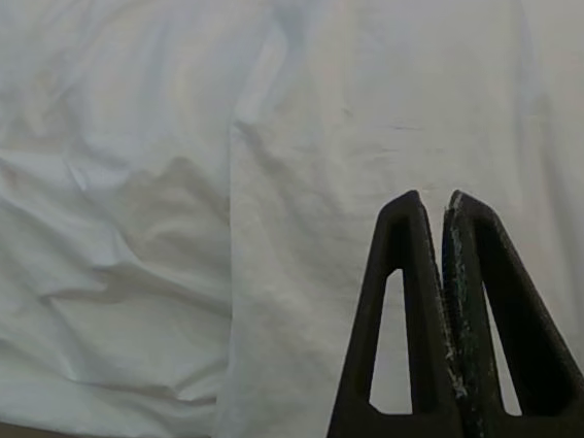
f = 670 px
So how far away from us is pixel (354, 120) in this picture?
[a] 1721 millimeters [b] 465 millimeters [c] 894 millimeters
b
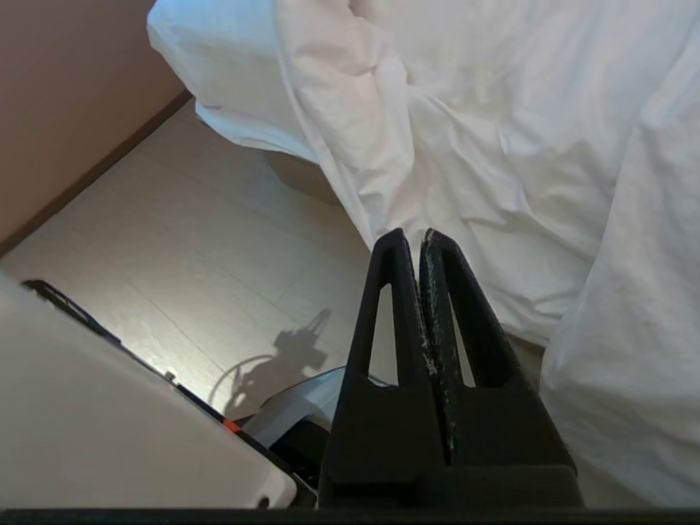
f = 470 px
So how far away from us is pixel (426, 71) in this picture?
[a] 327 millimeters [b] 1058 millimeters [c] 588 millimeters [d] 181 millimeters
c
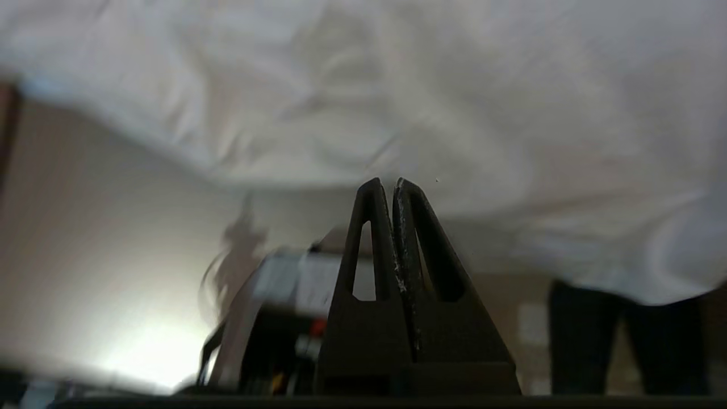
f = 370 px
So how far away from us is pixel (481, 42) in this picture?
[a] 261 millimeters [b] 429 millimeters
a
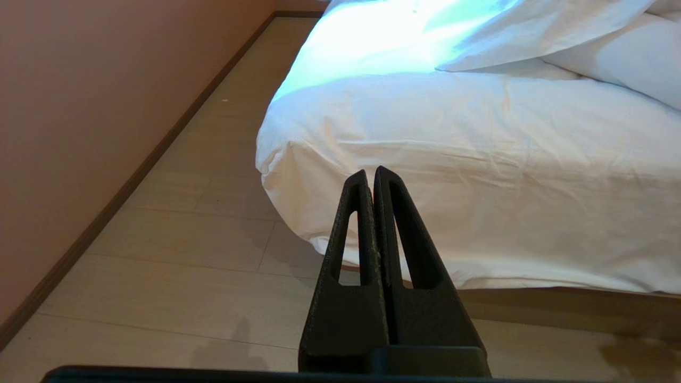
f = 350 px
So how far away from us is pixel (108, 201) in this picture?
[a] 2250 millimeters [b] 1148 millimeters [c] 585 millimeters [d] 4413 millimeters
b
